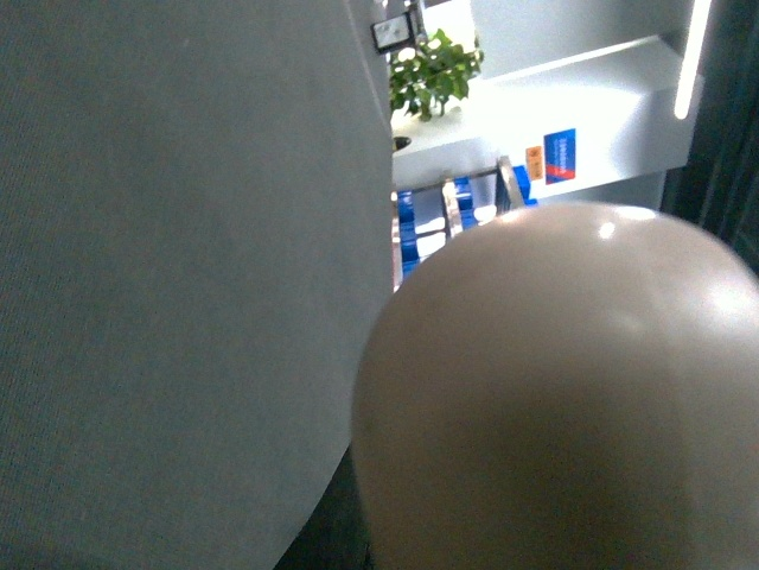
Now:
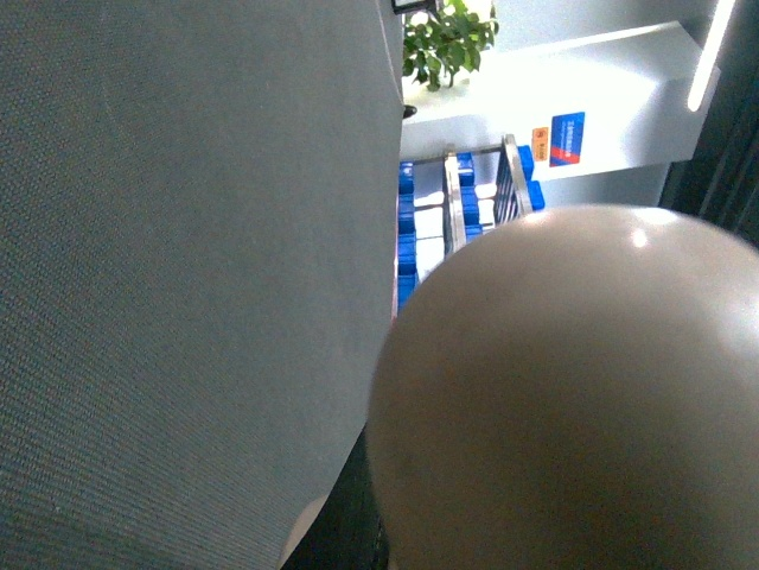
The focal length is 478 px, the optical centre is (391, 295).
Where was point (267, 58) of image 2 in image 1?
[253, 112]
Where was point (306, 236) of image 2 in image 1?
[300, 270]
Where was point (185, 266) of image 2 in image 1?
[186, 303]
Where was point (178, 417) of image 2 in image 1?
[186, 438]
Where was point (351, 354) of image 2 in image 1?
[353, 378]
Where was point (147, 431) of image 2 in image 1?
[159, 451]
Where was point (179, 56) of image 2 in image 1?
[172, 120]
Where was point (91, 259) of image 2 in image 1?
[104, 301]
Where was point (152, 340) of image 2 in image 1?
[159, 369]
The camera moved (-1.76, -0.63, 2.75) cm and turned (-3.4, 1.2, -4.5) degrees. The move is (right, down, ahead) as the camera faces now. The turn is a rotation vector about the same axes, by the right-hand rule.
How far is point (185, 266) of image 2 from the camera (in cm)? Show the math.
Same point in image 1: (186, 303)
Lens distortion: small
Corrected for the turn = (186, 303) rotated by (3.4, -1.2, 4.5) degrees = (175, 258)
Shift in x = 175 - 185 = -10 px
Pixels from centre = 175 - 391 = -216 px
Depth = (focal length × move right - pixels from centre × move ahead) / shift = (478 × (-1.76) - (-216) × 2.75) / (-10) = (-841.28 - (-594)) / (-10) = -247.28 / (-10) = 24.7 cm
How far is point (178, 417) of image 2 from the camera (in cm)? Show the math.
Same point in image 1: (186, 438)
Lens distortion: small
Corrected for the turn = (186, 438) rotated by (3.4, -1.2, 4.5) degrees = (168, 392)
Shift in y = 392 - 417 = -25 px
Pixels from centre = 392 - 295 = 97 px
Depth = (focal length × move down - pixels from centre × move ahead) / shift = (478 × (-0.63) - 97 × 2.75) / (-25) = (-301.14 - 266.75) / (-25) = -567.89 / (-25) = 22.7 cm
